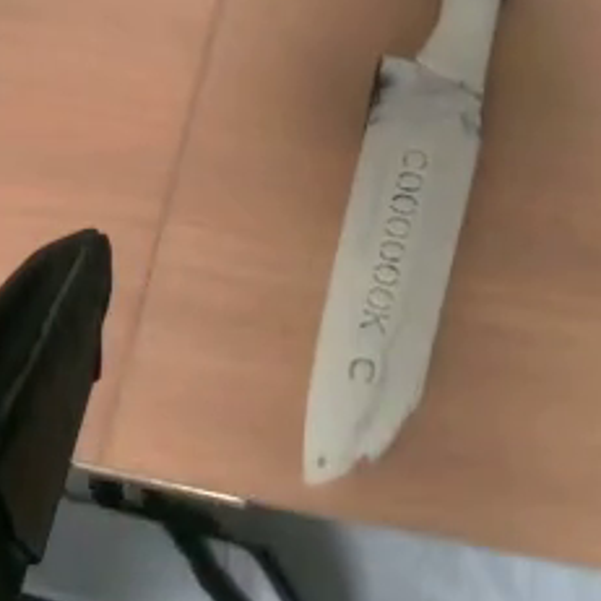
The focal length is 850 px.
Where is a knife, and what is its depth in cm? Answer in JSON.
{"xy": [412, 186], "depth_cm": 30.5}
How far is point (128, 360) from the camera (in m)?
0.306
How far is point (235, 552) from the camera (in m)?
1.040
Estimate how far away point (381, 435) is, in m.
0.291
